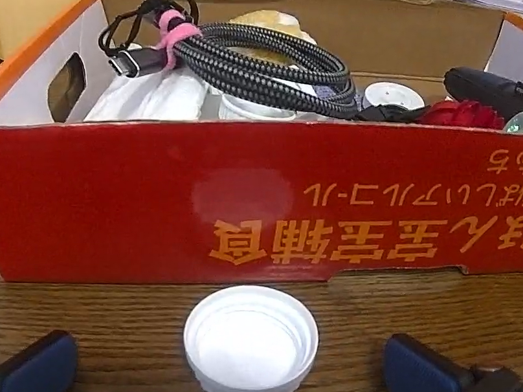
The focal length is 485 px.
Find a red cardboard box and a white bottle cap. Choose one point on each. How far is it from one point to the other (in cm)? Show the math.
Red cardboard box: at (118, 209), depth ≈ 15.4 cm
White bottle cap: at (252, 358), depth ≈ 13.9 cm
Gap in the image plane ≈ 6.1 cm
Depth gap = 15.4 − 13.9 = 1.5 cm
Straight-line distance = √(gap in the image plane² + depth gap²) = √(6.1² + 1.5²) = 6.3 cm
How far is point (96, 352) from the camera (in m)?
0.156
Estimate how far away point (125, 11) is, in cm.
32.1
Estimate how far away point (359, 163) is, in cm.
14.4
